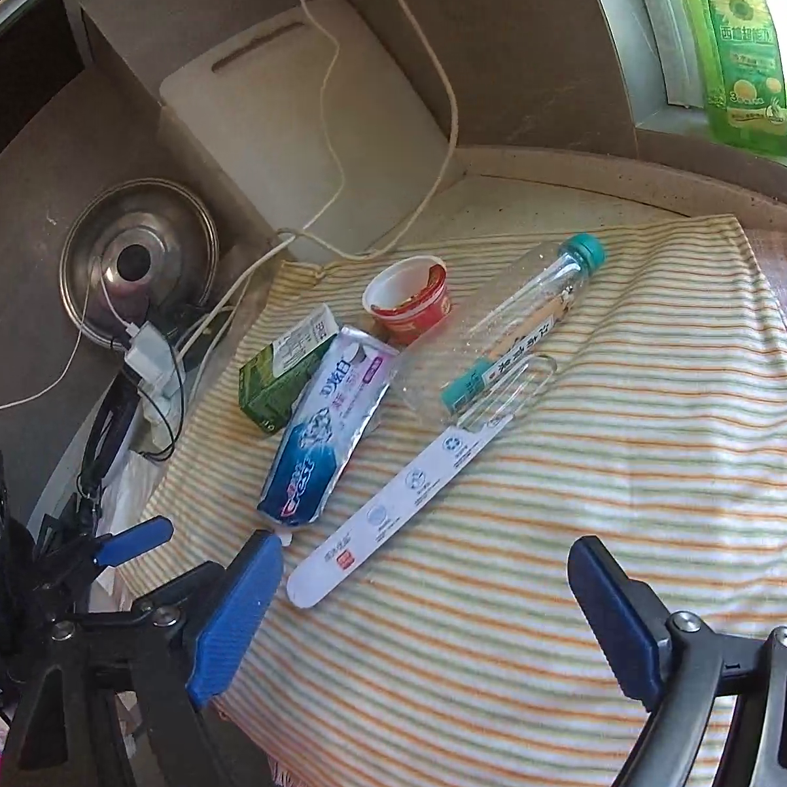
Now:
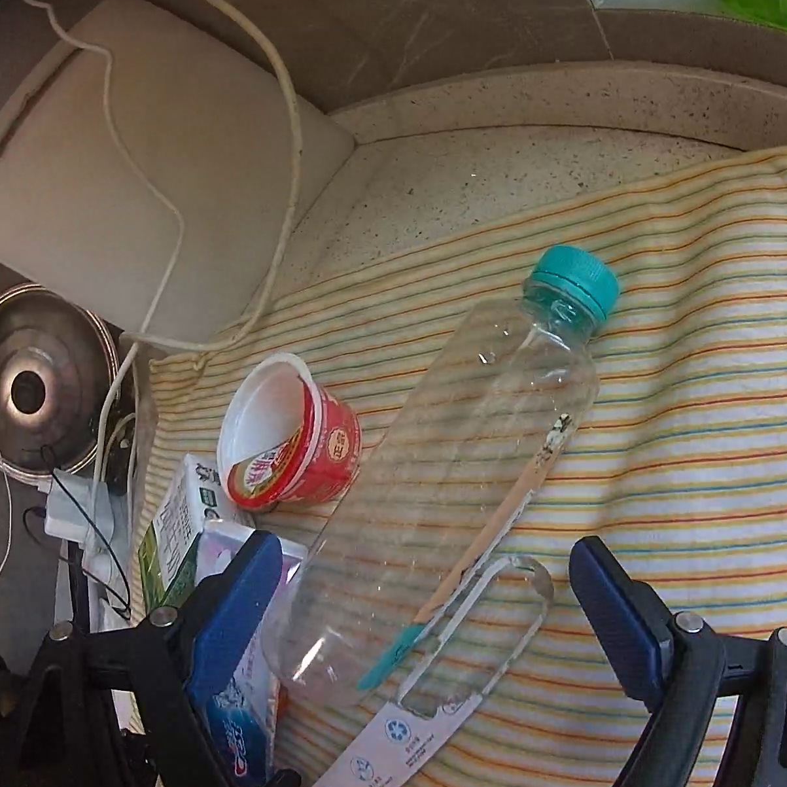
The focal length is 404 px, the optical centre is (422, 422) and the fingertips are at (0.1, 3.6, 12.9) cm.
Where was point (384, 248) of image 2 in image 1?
[479, 234]
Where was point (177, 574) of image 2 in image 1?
[296, 365]
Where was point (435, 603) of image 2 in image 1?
[499, 352]
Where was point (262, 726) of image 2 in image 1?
[337, 458]
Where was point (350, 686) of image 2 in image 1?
[440, 395]
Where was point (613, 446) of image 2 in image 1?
[591, 322]
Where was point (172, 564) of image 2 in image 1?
[291, 361]
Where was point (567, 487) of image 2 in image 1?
[565, 335]
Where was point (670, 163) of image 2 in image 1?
[654, 219]
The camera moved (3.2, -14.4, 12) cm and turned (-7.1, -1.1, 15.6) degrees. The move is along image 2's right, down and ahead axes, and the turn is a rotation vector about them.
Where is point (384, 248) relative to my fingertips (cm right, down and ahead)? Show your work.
Match in image 1: (479, 234)
Lens distortion: too large to triangulate
Estimated depth ~ 25.8 cm
Right of the camera ~ -2.6 cm
Down from the camera ~ -11.9 cm
From the fingertips = (right, down, depth) - fingertips = (-2.6, -11.9, 25.8) - (0.1, 3.6, 12.9) = (-2.7, -15.5, 12.9) cm
Would the fingertips close on that exact spot? no
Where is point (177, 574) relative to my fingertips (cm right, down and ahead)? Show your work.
Match in image 1: (296, 365)
Lens distortion: too large to triangulate
Estimated depth ~ 18.7 cm
Right of the camera ~ -13.9 cm
Down from the camera ~ 8.6 cm
From the fingertips = (right, down, depth) - fingertips = (-13.9, 8.6, 18.7) - (0.1, 3.6, 12.9) = (-14.0, 5.0, 5.8) cm
Would the fingertips close on that exact spot? no
